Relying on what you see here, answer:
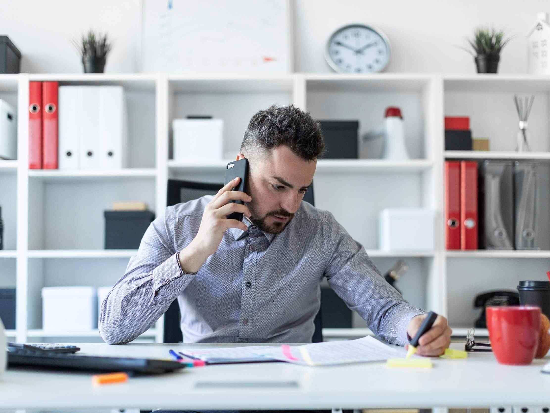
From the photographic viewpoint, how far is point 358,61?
115 inches

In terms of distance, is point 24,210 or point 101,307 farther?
point 24,210

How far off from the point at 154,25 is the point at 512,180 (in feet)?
5.98

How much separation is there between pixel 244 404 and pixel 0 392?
0.32m

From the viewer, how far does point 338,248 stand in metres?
1.62

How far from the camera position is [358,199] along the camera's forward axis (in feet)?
9.79

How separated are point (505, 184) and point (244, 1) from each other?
151 centimetres

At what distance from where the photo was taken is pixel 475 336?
262cm

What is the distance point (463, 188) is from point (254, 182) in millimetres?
1424

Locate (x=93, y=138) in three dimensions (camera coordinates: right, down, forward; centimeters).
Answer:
(-81, -31, 270)

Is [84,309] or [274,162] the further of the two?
[84,309]

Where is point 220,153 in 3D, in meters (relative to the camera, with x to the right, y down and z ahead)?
(-0.25, -0.24, 2.72)

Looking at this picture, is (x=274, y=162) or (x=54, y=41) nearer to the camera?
(x=274, y=162)

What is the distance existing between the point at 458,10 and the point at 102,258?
2.15 meters

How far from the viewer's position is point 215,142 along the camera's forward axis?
2.72 meters

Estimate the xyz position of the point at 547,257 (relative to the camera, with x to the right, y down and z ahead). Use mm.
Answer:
(1329, 249, 2948)

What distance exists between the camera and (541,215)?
9.72 feet

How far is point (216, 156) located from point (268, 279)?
1.26 meters

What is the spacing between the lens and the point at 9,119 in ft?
9.13

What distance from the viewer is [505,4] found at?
3034 mm

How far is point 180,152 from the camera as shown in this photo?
8.90 feet
